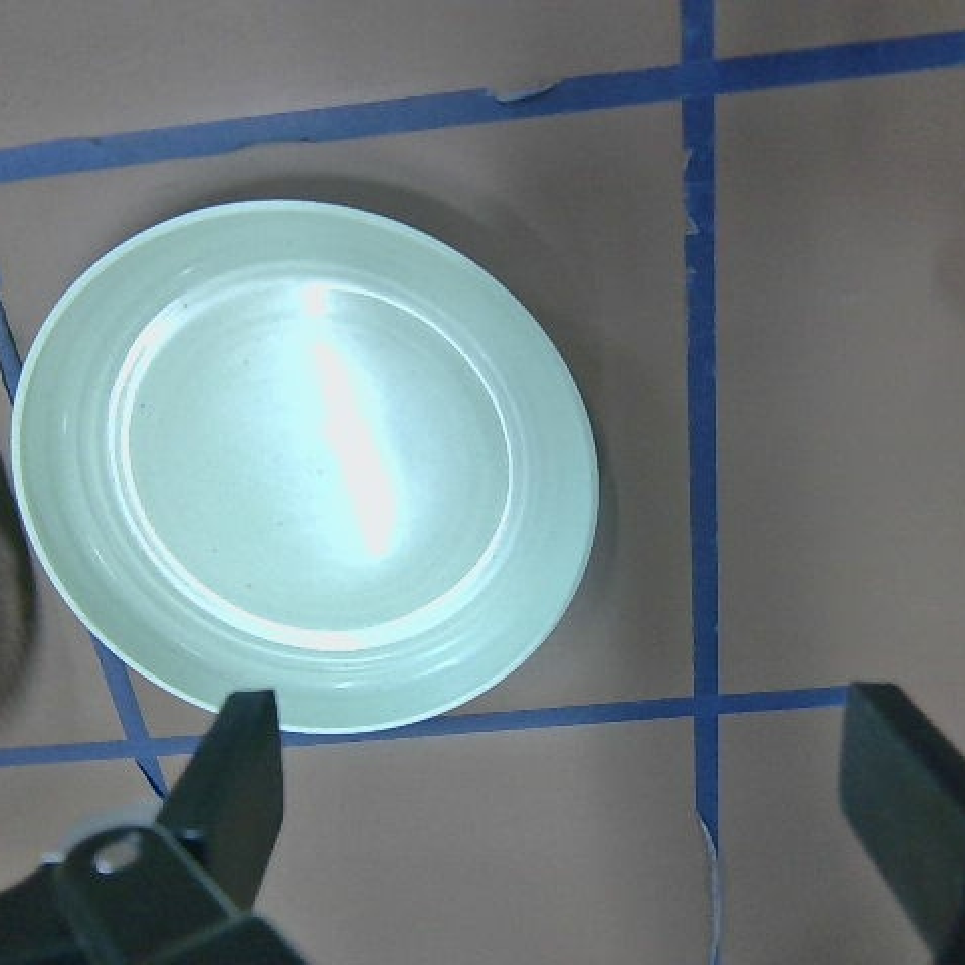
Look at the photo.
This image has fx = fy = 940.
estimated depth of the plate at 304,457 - 0.332m
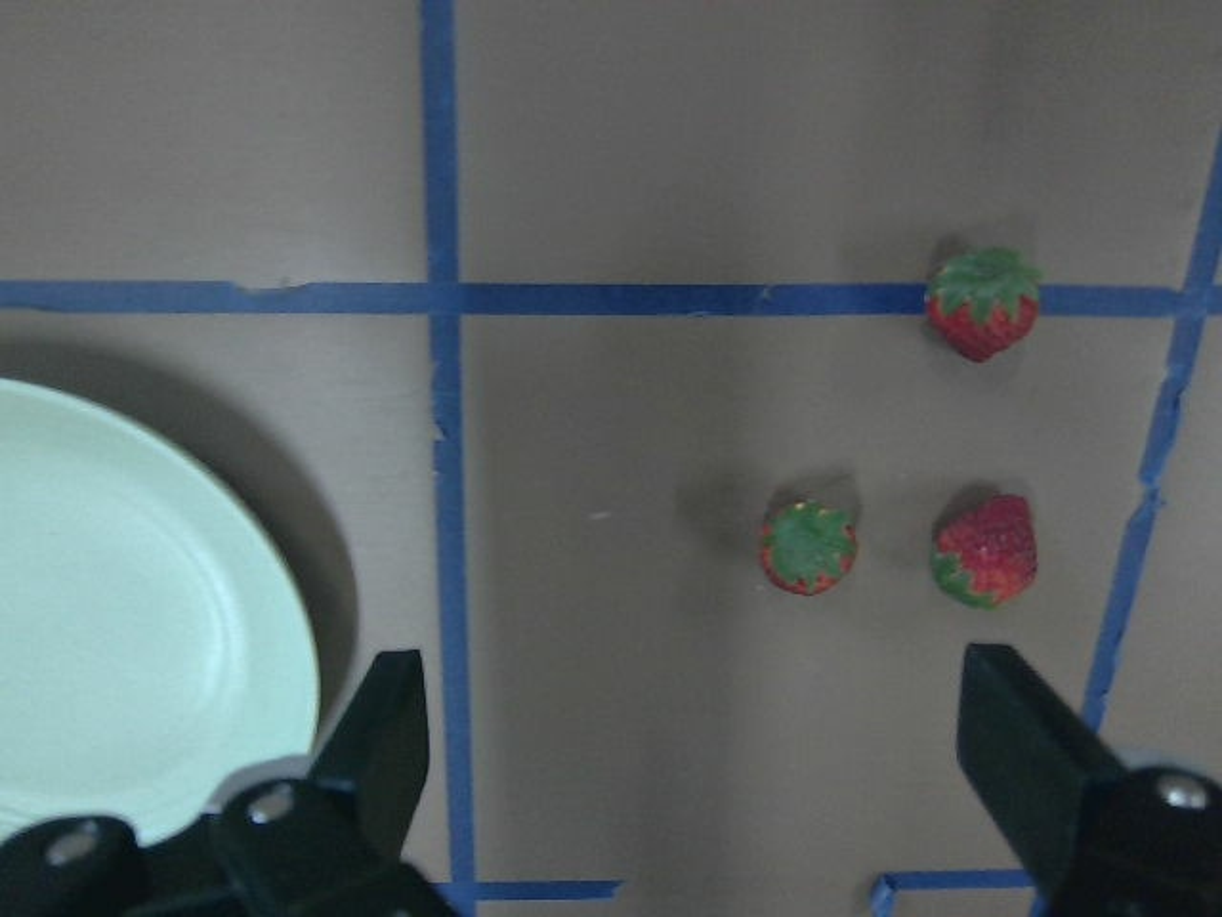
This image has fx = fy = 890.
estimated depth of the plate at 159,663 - 0.306m
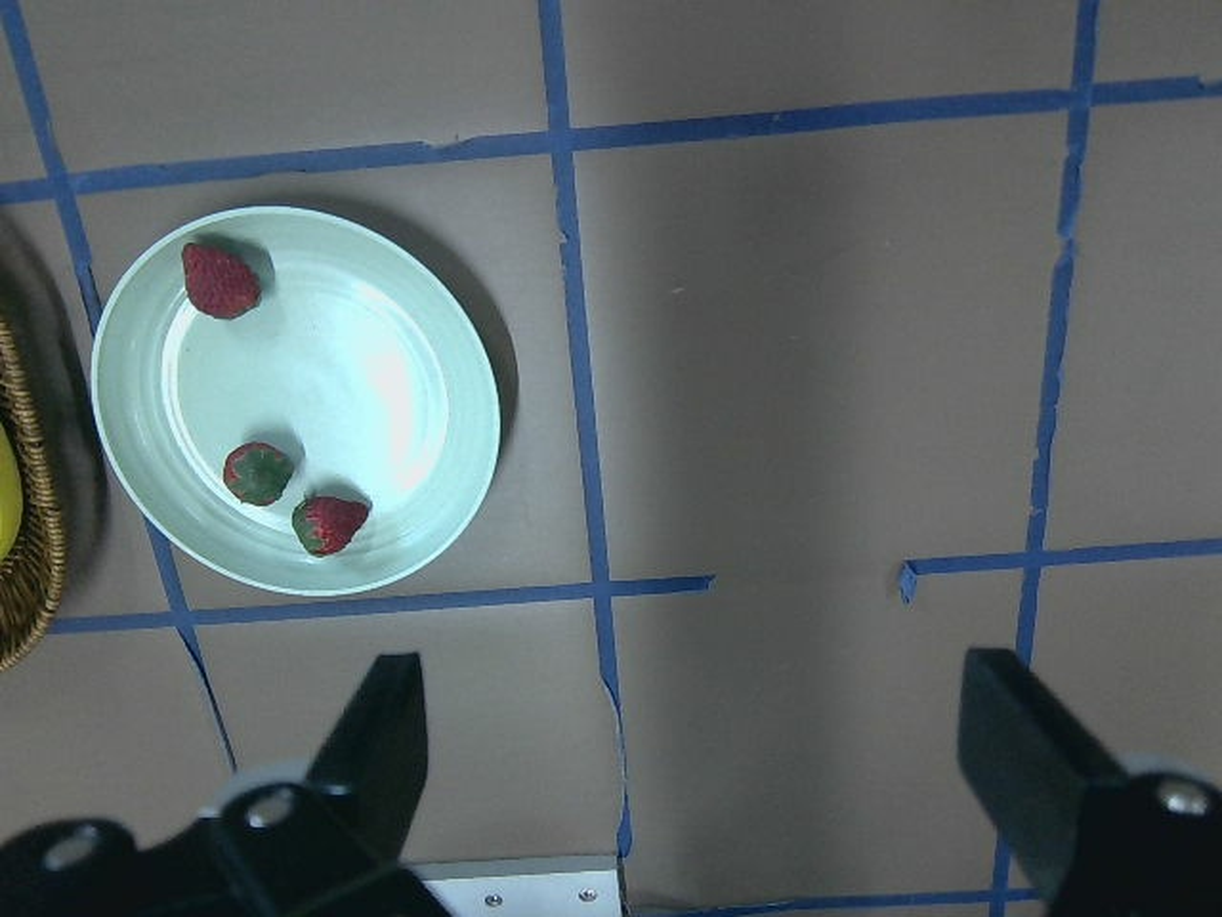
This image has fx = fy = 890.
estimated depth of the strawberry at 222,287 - 0.406m
